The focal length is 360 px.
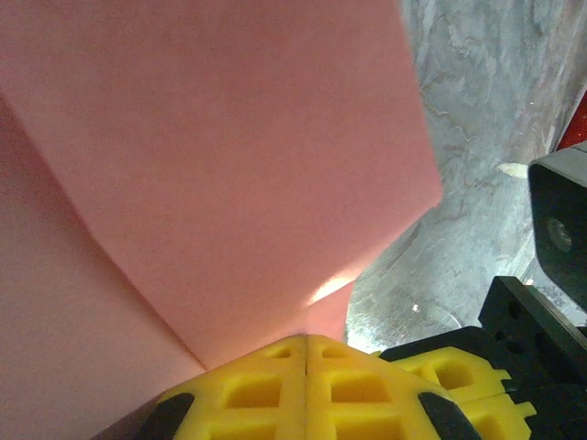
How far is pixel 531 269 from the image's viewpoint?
0.53 m

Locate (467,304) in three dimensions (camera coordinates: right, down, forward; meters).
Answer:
(0.120, 0.060, 0.253)

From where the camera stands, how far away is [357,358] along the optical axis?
7.5 centimetres

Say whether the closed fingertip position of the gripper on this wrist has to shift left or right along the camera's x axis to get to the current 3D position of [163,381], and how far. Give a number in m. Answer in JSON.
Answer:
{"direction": "left", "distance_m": 0.025}

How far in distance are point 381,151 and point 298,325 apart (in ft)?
0.16

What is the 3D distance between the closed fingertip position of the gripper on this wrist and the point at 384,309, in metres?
0.05

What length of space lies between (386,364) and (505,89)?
0.14m

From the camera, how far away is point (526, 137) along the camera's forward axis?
219mm

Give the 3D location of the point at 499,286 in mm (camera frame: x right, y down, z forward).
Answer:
(79, 26, 140)

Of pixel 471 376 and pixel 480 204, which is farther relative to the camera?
pixel 480 204

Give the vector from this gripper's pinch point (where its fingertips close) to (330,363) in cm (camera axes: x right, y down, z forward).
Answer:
(0.5, -0.6, -1.9)

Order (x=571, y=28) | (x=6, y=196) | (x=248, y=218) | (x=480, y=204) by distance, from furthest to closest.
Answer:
(x=571, y=28), (x=480, y=204), (x=248, y=218), (x=6, y=196)

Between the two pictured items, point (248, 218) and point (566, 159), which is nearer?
point (248, 218)

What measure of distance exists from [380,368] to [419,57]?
76mm

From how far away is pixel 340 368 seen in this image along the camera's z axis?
7.2cm

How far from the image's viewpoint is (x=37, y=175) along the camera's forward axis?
0.126 ft

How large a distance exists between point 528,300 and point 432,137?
7.0 centimetres

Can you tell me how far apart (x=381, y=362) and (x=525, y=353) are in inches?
2.83

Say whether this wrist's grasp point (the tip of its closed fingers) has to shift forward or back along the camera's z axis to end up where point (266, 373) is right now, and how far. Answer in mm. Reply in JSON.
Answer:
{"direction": "back", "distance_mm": 22}

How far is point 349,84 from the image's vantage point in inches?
2.90

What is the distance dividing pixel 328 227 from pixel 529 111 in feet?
0.60

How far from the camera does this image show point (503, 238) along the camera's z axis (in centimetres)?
27.5

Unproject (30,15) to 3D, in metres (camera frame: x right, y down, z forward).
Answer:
(-0.025, -0.020, 0.034)

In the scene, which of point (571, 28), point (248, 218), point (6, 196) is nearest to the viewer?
point (6, 196)

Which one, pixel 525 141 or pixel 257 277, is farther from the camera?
pixel 525 141

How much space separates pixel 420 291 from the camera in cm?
16.0

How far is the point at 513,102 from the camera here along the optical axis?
171 mm
